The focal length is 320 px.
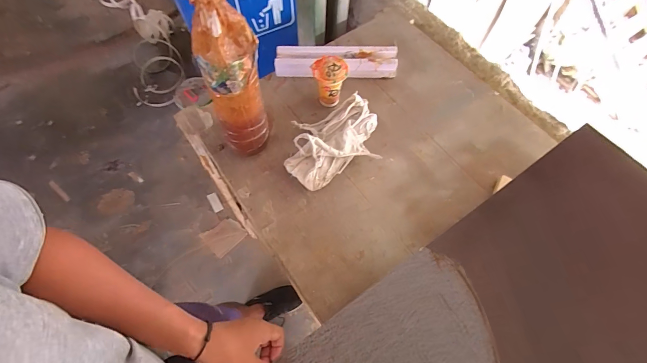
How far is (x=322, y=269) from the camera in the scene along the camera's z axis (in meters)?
0.549

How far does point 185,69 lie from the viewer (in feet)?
5.882

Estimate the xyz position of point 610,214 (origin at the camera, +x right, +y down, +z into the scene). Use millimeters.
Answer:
(442, 51, 493)

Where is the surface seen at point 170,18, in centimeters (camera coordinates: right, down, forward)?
(-86.0, -91.9, 180.2)

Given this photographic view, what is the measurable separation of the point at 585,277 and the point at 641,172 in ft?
0.581

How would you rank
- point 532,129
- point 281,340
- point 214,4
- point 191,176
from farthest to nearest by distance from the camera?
point 191,176 > point 532,129 > point 281,340 > point 214,4

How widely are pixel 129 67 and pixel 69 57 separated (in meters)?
0.342

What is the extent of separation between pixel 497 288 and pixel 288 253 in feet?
1.181

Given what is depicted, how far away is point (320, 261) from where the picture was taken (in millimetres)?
555

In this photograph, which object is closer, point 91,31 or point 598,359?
point 598,359

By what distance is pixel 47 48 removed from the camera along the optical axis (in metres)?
1.738

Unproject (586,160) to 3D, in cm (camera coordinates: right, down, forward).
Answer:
(40.7, -3.3, 49.4)

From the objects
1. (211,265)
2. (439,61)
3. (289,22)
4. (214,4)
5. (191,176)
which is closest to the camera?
(214,4)

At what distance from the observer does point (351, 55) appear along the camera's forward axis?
0.732 metres

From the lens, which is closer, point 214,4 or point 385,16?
point 214,4

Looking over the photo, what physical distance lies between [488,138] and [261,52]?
93.1 centimetres

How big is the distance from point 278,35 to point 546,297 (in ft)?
3.759

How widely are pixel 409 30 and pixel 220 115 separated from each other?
0.553 meters

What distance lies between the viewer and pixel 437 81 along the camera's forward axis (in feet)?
2.446

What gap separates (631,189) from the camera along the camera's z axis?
1.556 ft

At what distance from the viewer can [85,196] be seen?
1.438 meters

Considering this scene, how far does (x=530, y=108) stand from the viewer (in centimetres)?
99.3
